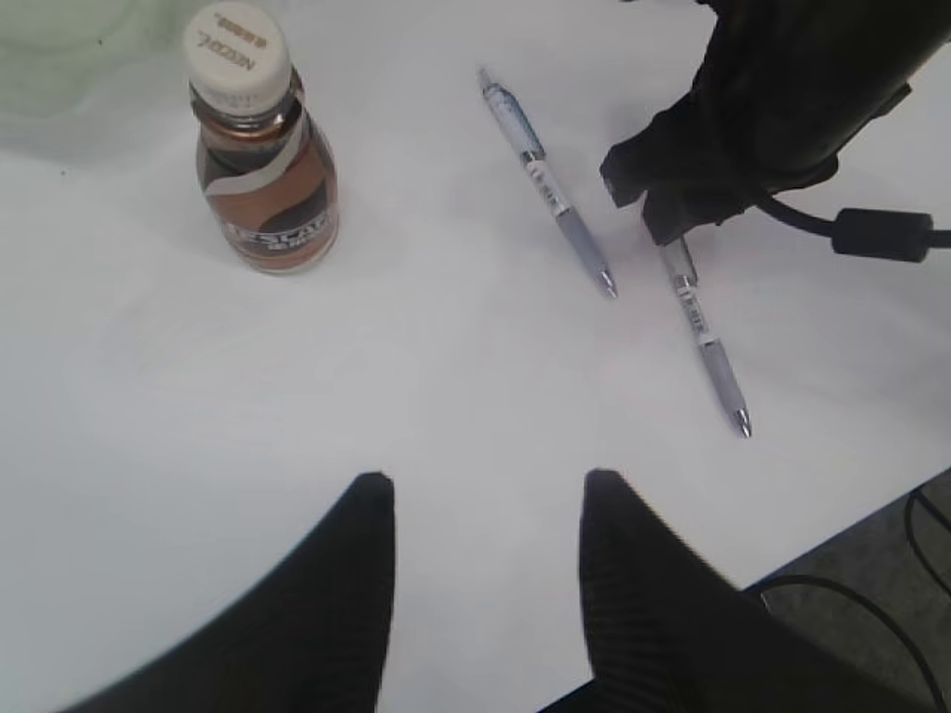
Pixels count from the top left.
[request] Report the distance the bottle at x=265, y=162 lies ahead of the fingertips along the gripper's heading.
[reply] 17.8 centimetres
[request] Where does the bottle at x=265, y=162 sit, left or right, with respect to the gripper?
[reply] Left
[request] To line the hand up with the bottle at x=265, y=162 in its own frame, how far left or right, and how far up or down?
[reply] Left by 8.3 centimetres and up by 3.3 centimetres
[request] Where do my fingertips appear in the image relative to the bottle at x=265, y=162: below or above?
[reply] Below
